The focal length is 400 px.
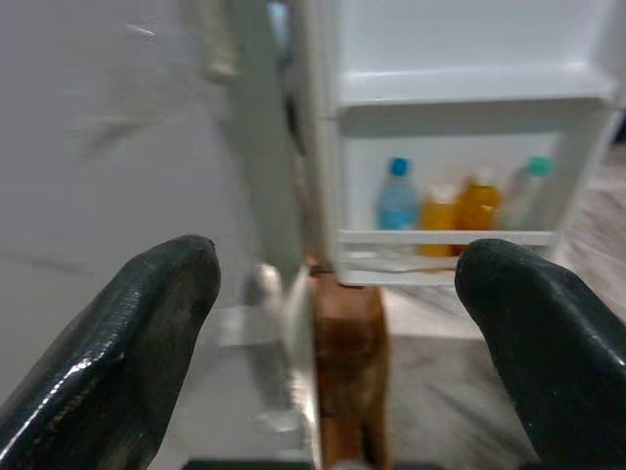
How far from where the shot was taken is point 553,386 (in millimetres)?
68

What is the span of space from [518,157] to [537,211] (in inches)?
3.80

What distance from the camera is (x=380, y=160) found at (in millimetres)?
576

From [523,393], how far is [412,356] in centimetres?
88.7

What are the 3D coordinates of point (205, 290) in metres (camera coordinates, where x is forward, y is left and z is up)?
(0.093, 0.025, -0.013)

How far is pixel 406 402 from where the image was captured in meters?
0.856

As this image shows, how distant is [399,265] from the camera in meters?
0.676

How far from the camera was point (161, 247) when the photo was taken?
8.4 centimetres

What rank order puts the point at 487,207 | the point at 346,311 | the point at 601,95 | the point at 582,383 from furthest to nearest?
the point at 346,311 > the point at 487,207 > the point at 601,95 > the point at 582,383

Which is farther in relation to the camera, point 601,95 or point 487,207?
point 487,207

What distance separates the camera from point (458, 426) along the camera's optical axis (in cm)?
82.3

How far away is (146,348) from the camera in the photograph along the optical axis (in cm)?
6.7

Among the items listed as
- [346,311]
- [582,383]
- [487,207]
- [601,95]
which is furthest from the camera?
[346,311]

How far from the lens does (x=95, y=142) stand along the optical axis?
0.123m

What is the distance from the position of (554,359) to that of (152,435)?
71 mm

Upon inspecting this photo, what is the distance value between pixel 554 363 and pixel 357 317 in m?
0.757

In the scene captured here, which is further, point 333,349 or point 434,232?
point 333,349

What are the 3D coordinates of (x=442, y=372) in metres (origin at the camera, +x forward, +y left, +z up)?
(0.885, -0.284, -0.305)

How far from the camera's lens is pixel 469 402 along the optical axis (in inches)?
33.35

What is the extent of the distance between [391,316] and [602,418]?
936 mm

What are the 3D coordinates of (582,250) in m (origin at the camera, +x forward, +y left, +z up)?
(1.081, -0.731, -0.039)

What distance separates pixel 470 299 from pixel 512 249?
1.6cm

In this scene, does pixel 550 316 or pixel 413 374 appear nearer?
pixel 550 316
